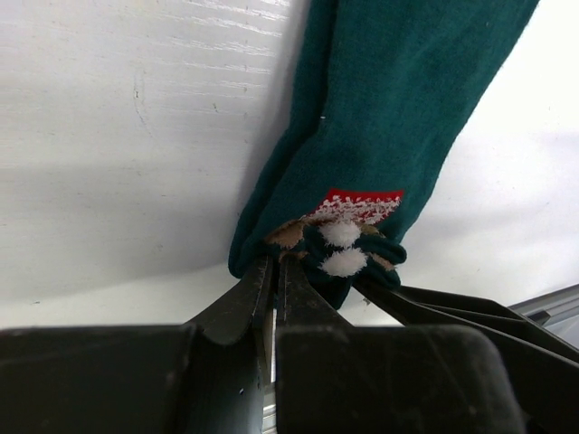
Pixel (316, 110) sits 11.8 centimeters from the camera.
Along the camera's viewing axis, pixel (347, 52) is 10.7 centimeters out.
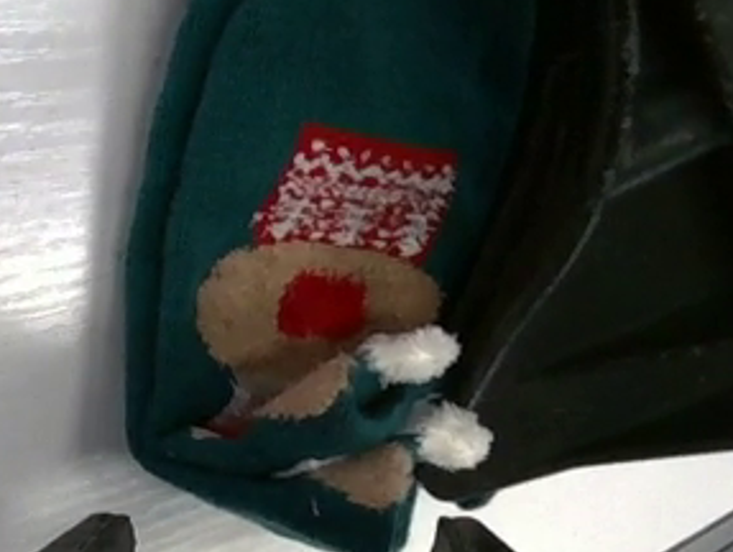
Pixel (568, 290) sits 16.2 centimeters from the camera.
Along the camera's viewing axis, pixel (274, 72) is 16.8 centimeters out.
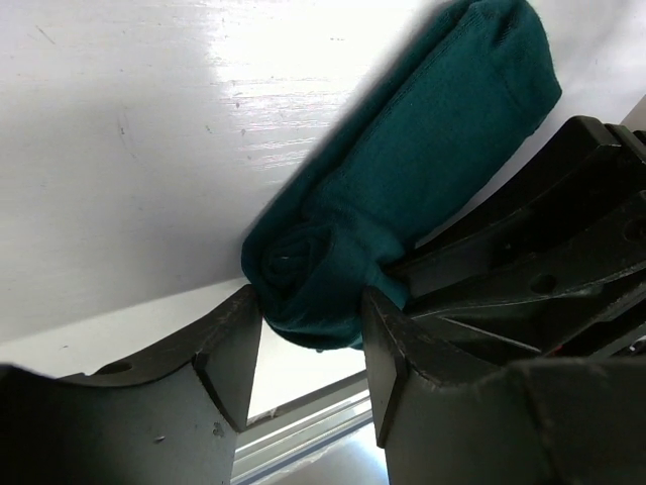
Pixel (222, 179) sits 12.6 centimeters from the camera.
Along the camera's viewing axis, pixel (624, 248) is 13.0 centimeters out.
